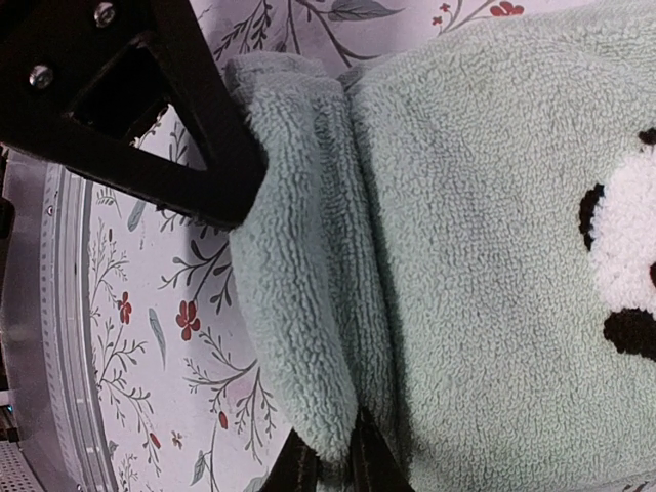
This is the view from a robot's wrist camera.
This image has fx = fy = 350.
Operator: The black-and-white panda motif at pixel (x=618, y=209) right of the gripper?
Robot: Yes
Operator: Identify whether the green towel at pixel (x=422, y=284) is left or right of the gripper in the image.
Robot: Right
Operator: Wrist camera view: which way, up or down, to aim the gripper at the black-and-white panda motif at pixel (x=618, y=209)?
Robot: Up
